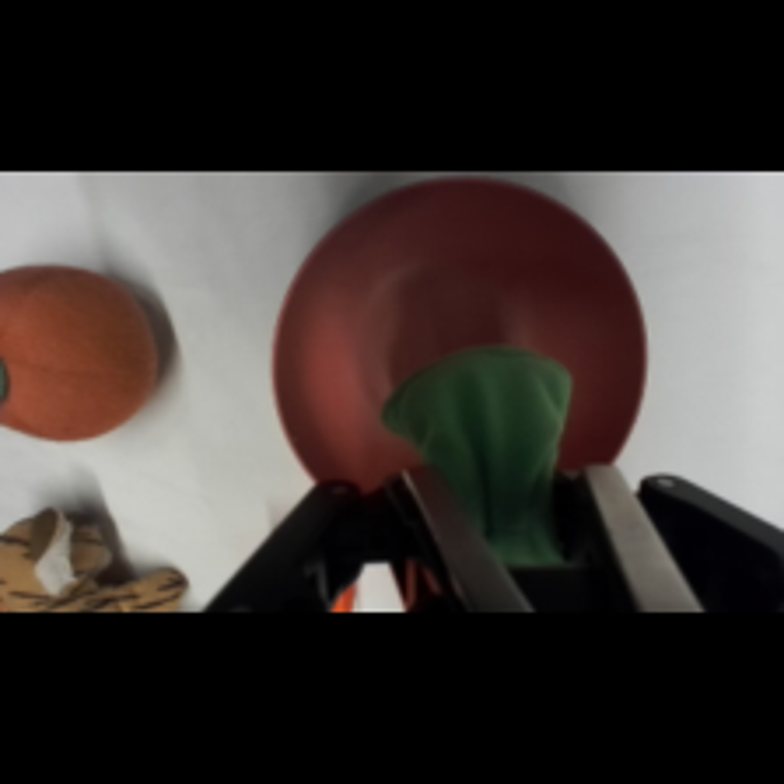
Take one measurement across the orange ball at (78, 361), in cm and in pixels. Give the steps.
True span ≈ 8.6 cm
Edge pixels: (78, 271), (78, 439)
Span in the image = 439 − 271 = 168 px
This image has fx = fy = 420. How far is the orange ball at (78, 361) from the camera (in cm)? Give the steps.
Distance = focal length × true span ÷ span in the image = 420 × 8.6 ÷ 168 = 21.5 cm
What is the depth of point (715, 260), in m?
0.237
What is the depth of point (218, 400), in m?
0.266
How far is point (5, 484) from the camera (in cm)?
28.5
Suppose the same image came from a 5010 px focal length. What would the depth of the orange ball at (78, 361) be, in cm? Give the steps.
Distance = focal length × true span ÷ span in the image = 5010 × 8.6 ÷ 168 = 256.5 cm
